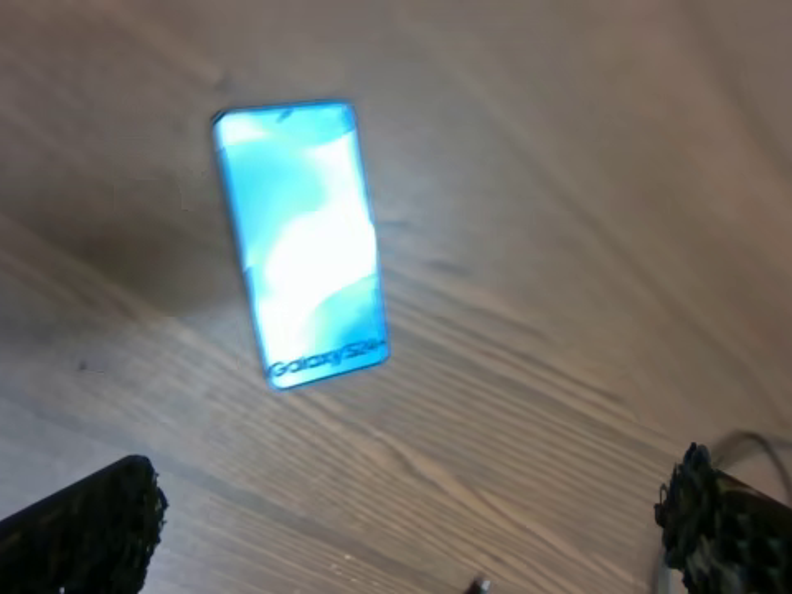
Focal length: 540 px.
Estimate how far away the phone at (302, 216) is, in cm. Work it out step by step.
True span ≈ 15.5 cm
Endpoints: (279, 106), (336, 374)
Span in the image = √((336 − 279)² + (374 − 106)²) = 274 px
Depth = focal length × true span / span in the image = 540 × 15.5 / 274 = 30.5 cm
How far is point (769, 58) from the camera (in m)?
0.390
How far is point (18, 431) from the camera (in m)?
0.271
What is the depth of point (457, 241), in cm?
35.1
